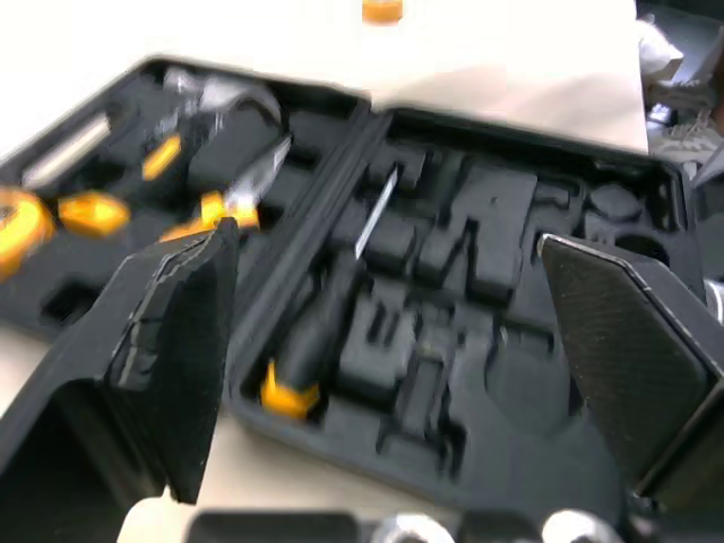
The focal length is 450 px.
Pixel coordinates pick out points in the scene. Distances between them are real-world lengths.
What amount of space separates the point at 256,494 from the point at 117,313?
0.15m

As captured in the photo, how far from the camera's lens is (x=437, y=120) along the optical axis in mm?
306

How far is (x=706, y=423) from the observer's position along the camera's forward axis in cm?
5.7

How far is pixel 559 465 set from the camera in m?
0.17

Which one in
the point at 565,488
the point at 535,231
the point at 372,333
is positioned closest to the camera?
the point at 565,488

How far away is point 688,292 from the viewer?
6.6 cm

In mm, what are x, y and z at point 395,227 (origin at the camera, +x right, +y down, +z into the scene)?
(19, -25, 258)

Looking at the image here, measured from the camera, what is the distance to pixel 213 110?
0.31 m

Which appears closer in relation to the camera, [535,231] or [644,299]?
[644,299]

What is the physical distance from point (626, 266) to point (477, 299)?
0.16 metres

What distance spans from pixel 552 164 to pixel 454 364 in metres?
0.17

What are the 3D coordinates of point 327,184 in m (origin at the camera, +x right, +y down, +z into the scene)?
(-0.021, -0.051, 0.265)

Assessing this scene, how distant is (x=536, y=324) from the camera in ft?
0.72

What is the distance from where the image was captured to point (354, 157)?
0.28 metres

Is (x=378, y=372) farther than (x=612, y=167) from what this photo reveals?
No

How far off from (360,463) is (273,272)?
0.327ft

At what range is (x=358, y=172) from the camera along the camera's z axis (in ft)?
0.90

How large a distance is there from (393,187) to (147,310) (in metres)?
0.23

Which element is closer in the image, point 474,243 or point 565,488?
point 565,488

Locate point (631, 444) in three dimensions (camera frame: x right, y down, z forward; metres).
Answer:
(0.043, 0.027, 0.070)

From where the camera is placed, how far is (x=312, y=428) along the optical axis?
7.06 inches

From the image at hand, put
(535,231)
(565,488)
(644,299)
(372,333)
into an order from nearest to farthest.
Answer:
1. (644,299)
2. (565,488)
3. (372,333)
4. (535,231)

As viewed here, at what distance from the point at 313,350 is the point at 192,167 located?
0.483ft
